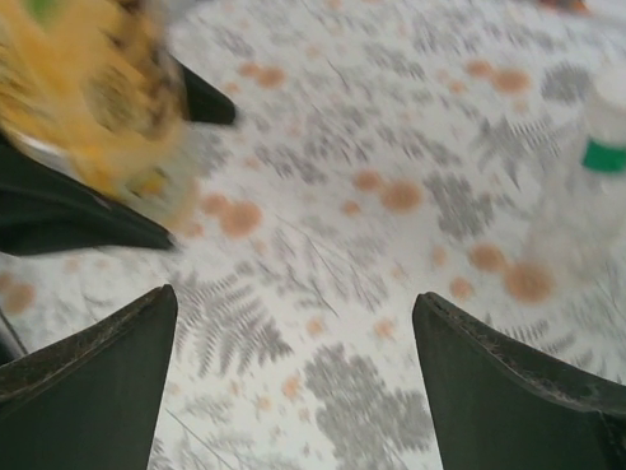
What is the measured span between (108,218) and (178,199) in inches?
1.18

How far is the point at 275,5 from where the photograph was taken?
741 millimetres

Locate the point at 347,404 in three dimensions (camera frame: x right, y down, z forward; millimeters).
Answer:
(29, 142, 420)

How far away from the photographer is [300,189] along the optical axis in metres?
0.55

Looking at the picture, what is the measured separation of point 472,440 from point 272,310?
0.39 meters

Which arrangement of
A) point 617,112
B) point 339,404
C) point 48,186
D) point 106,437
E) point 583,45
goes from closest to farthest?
point 106,437, point 48,186, point 617,112, point 339,404, point 583,45

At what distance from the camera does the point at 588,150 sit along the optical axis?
0.31 meters

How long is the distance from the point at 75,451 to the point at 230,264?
1.434 feet

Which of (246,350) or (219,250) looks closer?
(246,350)

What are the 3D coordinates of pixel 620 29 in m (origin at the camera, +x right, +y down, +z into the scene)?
(0.355, -0.237, 0.583)

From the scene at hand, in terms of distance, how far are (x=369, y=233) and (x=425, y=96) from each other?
195 mm

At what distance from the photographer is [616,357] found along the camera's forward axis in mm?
398

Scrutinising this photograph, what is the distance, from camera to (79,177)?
171 mm

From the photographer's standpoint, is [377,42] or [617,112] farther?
[377,42]

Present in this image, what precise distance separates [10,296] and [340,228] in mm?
381

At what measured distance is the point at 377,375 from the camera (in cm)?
42.8

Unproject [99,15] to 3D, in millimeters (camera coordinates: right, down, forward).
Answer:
(-54, -55, 124)

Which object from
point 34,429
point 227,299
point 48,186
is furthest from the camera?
point 227,299

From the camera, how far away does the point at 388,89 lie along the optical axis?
602mm

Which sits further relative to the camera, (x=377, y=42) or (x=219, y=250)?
(x=377, y=42)

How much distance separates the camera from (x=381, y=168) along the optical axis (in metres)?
0.54

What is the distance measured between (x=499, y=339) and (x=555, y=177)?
0.952 feet

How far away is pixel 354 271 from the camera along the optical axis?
484 mm
